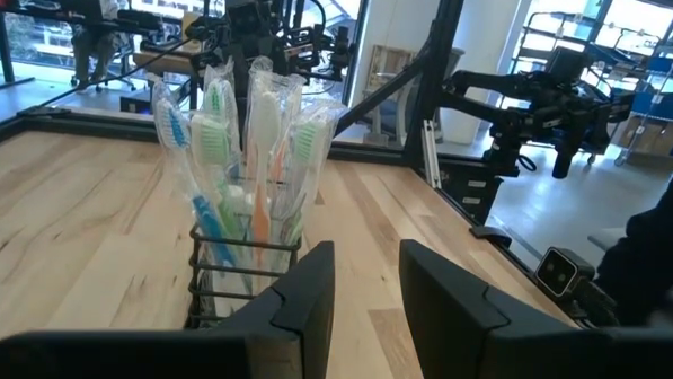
Question: Where along the depth axis is point <655, 11>, counting from the camera, in centimeters? Just the number.
Answer: 411.6

Question: In this photo, does point <591, 99> lie less than 200 cm from the point the shot was taken from?
Answer: Yep

Question: For this image, determine the depth of point <449, 31>. Give it in centimeters. Just the number.
Answer: 69.6

